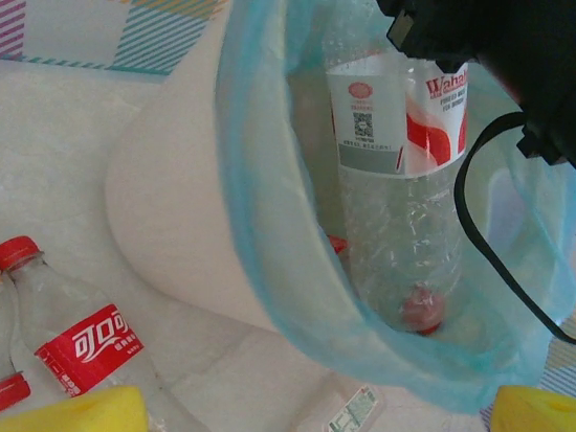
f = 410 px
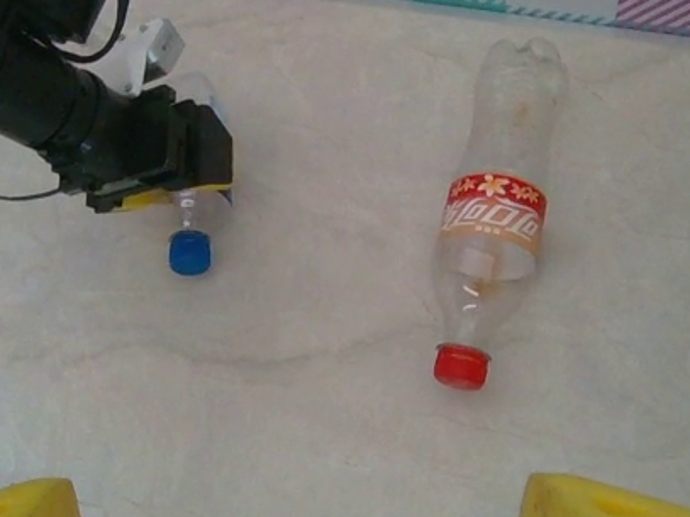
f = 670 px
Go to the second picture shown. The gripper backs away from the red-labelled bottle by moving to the left.
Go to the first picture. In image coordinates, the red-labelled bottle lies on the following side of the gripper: left.
